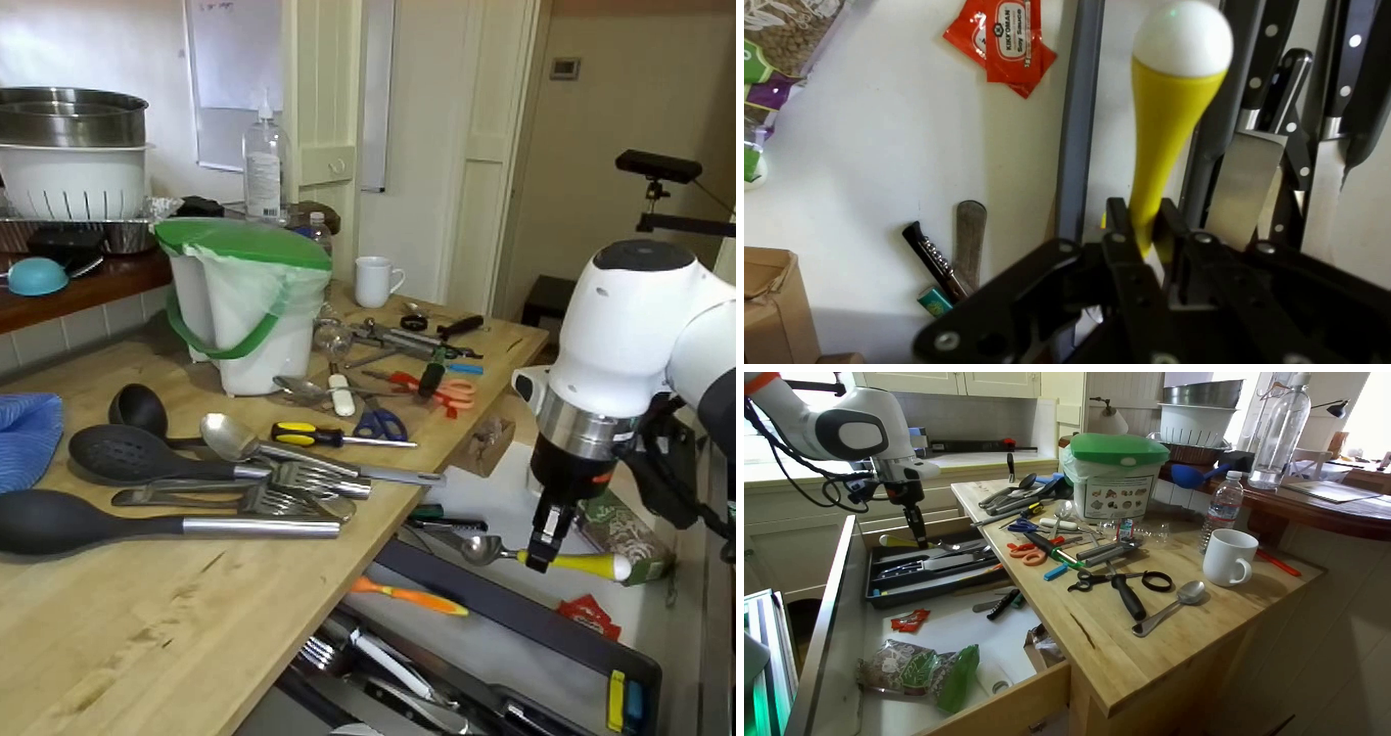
[request] What's the z-distance of the red sachets near 1016,45 from the camera in millimeters?
[reply] 296 millimetres
[request] Given 50 millimetres, is the yellow-handled scooper near 1166,111 nearer the camera than that? (Y/N)
[reply] N
[request] From this vantage point, how far off is the cutlery holder near 1079,125 in millimeters?
[reply] 287 millimetres
[request] Camera distance of the surface at 842,126 in millimeters?
[reply] 328 millimetres
[request] From where the camera stands, is the surface at 1030,151 or the surface at 1271,158 closer?
[reply] The surface at 1271,158
